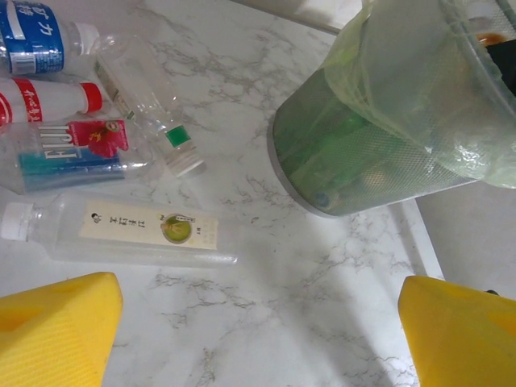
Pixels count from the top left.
Operator: Which of the red label seen at (33,106) or the marble seen at (301,314) would a right-to-left scan of the image pass over second?
Robot: the red label
Operator: Taking the marble seen at (301,314) as zero, is the gripper's sideways error toward the camera's right or left?
Robot: left
Operator: Pushing a blind up over this picture from the bottom, which disappears first: the marble seen at (301,314) or the blue label seen at (29,30)?
Robot: the marble
Operator: Would the marble seen at (301,314) need a longer hook than the red label seen at (33,106) to pull it in to the camera?
Robot: yes
Operator: Which half of the picture (right or left) would you mask so that the red label seen at (33,106) stays visible?
Robot: right
